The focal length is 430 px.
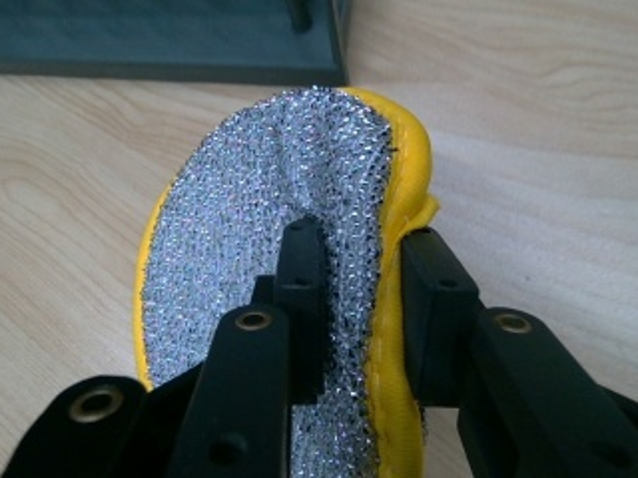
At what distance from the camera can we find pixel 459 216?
6.22 inches

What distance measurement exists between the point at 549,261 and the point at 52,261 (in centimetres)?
20.0

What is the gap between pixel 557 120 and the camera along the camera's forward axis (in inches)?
6.32

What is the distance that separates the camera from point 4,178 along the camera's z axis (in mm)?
211

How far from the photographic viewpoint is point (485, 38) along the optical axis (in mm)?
178

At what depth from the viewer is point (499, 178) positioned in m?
0.159

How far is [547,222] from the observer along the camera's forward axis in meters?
0.150

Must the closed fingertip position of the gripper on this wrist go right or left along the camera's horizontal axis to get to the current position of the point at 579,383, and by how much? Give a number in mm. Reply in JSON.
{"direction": "right", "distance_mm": 26}

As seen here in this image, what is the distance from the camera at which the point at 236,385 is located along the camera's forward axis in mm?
58

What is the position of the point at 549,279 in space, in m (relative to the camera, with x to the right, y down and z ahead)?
(0.077, 0.014, 0.145)

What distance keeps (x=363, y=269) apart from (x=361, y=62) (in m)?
0.127

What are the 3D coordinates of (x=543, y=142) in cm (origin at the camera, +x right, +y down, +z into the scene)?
(8.3, -3.6, 15.9)

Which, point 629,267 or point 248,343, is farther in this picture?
point 629,267

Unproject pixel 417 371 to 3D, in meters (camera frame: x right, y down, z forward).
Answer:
(0.019, 0.025, 0.081)

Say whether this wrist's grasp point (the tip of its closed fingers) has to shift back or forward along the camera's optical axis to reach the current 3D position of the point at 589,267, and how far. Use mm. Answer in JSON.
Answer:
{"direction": "forward", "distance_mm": 31}

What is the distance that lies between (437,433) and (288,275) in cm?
9.0

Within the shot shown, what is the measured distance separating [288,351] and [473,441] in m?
0.035

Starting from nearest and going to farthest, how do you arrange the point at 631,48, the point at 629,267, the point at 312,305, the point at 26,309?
the point at 312,305, the point at 629,267, the point at 631,48, the point at 26,309

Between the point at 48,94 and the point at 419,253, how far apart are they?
0.733ft

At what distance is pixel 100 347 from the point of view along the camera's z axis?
0.172m

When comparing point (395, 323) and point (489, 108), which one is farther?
point (489, 108)

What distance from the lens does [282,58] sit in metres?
0.179

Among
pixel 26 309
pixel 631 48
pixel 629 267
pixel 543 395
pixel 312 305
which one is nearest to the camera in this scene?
pixel 543 395

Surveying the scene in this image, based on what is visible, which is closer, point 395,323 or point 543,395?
point 543,395

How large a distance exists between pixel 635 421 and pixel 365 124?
0.250ft

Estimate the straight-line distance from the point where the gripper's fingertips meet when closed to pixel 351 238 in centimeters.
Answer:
1.9

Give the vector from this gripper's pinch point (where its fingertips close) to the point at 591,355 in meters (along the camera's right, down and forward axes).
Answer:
(0.077, 0.030, 0.023)
